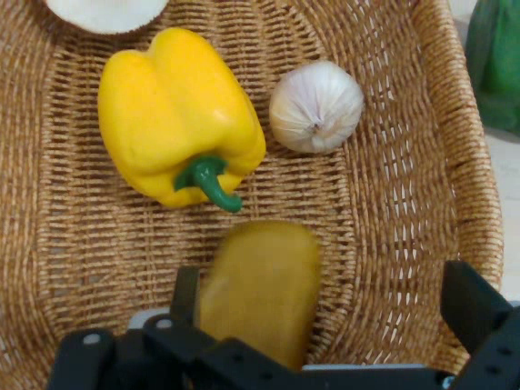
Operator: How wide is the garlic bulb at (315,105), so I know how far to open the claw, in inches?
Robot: That'd be about 1.8in.
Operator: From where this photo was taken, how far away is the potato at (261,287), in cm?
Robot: The camera is 26.2cm from the potato at (261,287).
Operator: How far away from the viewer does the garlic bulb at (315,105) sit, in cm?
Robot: I'd say 27.9cm.
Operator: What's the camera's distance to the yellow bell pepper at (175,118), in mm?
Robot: 249mm or so.
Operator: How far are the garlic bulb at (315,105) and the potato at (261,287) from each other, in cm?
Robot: Roughly 9.7cm.
